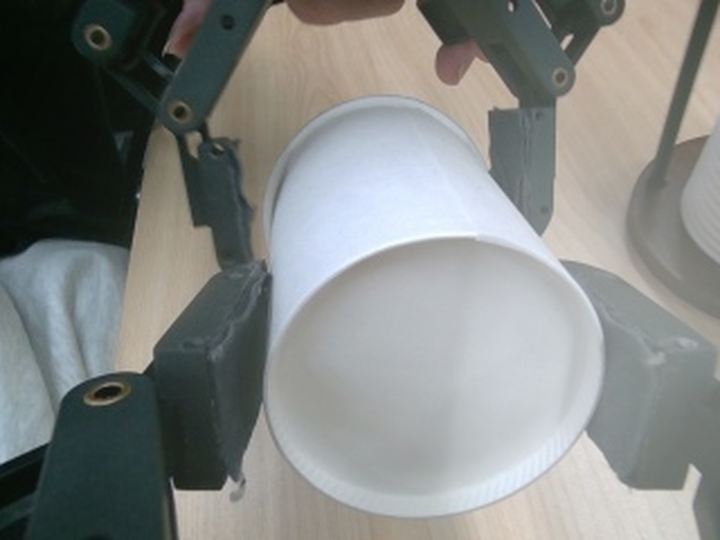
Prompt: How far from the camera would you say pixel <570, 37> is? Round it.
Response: 13 cm

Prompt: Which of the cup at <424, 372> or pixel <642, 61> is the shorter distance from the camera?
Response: the cup at <424, 372>

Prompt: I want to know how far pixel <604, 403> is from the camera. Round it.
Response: 8 cm

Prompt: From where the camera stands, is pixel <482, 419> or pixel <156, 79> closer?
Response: pixel <482, 419>

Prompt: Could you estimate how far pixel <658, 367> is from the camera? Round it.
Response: 7 cm

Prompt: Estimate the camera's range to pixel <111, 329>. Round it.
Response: 27 cm

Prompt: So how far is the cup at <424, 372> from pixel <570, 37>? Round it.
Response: 11 cm

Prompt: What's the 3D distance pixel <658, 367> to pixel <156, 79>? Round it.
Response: 12 cm

